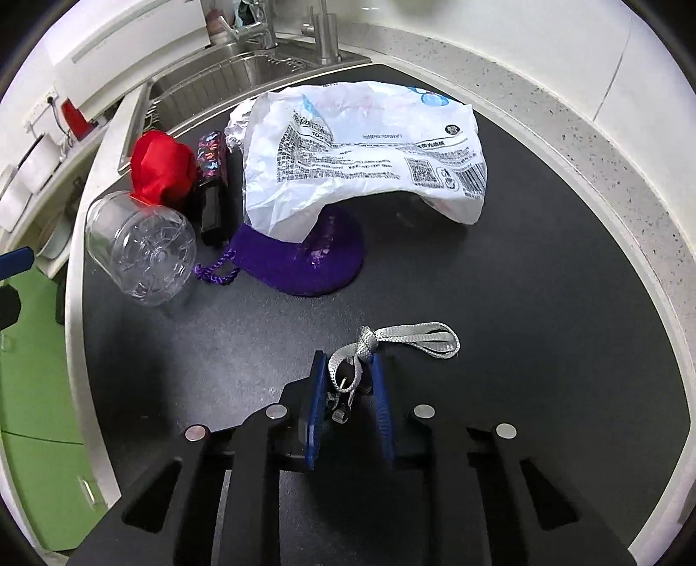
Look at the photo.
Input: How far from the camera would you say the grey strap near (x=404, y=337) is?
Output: Estimated at 127 millimetres.
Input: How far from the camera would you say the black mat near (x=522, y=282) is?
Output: Estimated at 142 millimetres.
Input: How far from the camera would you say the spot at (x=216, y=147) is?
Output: Estimated at 176 millimetres.
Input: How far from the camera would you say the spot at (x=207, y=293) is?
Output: Estimated at 146 millimetres.
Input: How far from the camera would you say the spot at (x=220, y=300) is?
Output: Estimated at 144 millimetres.
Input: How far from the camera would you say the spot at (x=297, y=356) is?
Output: Estimated at 131 millimetres.
